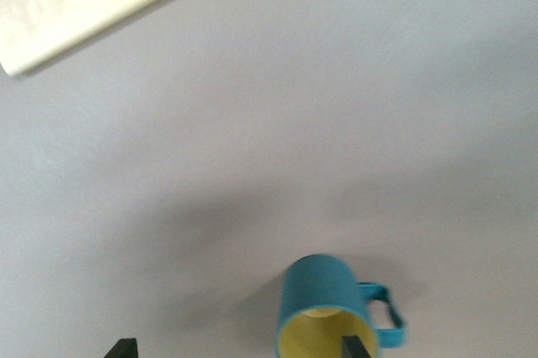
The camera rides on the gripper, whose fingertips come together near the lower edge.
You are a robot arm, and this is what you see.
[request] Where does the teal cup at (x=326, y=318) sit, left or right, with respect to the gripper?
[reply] That's right.
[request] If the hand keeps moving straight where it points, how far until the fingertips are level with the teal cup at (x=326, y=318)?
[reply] 6.2in.
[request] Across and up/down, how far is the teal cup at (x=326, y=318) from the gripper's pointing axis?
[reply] Go 2.8in to the right and 2.3in down.
